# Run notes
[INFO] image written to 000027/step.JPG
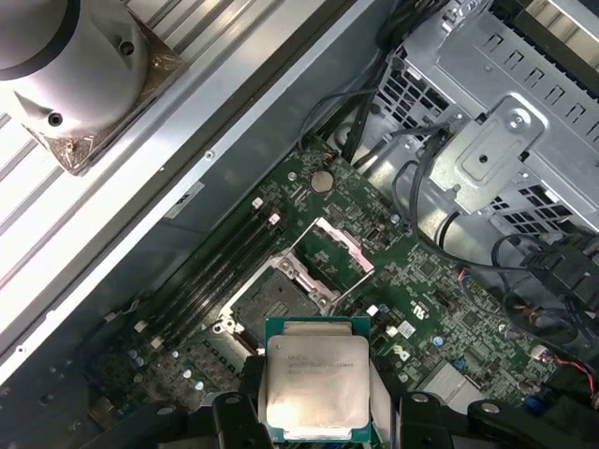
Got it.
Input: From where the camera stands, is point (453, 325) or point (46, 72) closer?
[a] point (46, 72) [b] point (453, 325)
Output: [a]
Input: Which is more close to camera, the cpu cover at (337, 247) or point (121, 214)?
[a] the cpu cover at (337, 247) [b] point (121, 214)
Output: [b]
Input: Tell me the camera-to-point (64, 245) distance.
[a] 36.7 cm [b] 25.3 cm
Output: [a]
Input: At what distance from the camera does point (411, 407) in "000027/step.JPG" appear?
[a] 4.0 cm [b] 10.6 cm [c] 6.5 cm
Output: [b]
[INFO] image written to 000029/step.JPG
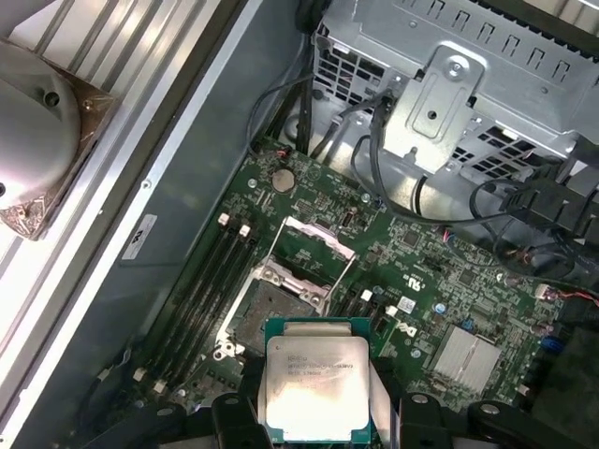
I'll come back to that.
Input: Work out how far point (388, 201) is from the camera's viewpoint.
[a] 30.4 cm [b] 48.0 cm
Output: [a]
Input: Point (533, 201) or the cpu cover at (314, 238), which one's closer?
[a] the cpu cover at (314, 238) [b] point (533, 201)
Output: [b]
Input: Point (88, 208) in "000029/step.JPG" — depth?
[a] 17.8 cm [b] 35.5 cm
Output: [b]
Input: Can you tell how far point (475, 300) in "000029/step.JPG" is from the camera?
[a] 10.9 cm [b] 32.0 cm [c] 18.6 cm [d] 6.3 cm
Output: [b]
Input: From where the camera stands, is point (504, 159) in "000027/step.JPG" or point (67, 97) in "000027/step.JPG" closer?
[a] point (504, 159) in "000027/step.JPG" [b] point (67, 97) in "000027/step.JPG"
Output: [a]
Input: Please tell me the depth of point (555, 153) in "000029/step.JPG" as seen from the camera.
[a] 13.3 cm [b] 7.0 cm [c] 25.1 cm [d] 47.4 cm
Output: [c]
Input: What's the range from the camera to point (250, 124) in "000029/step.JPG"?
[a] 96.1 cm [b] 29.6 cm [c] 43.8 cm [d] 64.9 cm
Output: [b]
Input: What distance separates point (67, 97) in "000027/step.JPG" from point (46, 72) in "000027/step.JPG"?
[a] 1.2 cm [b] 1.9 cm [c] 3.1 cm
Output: [c]
